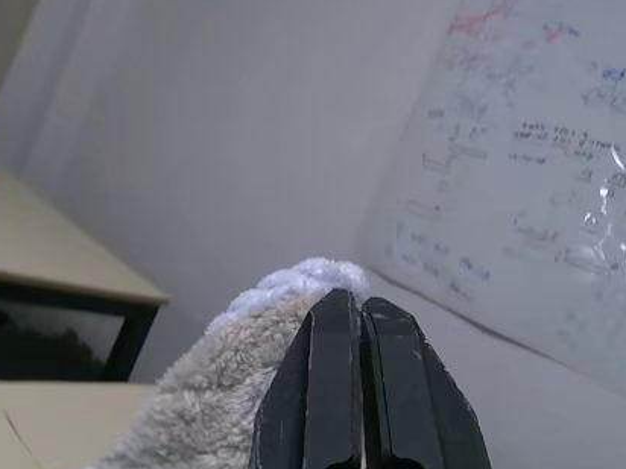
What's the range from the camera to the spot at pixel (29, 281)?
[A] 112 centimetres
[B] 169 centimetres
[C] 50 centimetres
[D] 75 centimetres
[A]
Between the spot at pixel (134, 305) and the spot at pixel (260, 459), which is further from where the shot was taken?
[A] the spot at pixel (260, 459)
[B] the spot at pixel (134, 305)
[B]
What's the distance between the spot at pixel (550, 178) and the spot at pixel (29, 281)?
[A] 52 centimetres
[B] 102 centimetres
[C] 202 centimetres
[B]
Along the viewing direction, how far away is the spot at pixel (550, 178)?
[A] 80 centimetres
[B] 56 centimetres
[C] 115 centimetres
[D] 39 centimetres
[C]
